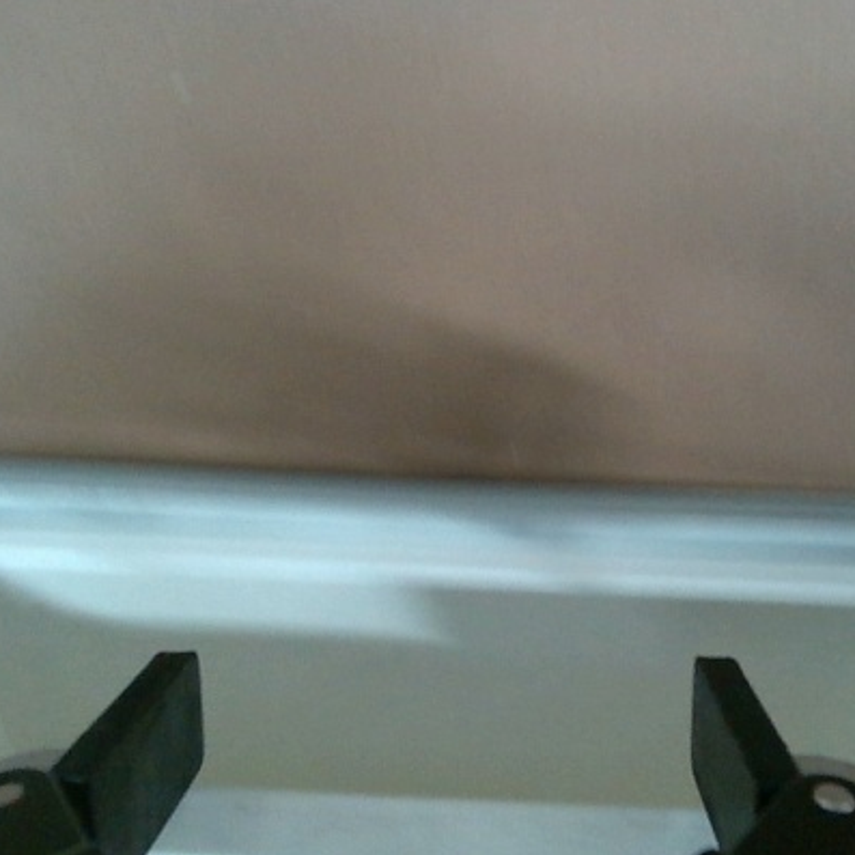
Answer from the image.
8 cm forward along the gripper axis — would that still leave it short of the drawer seen at <451, 668>? Yes or no?
=> no
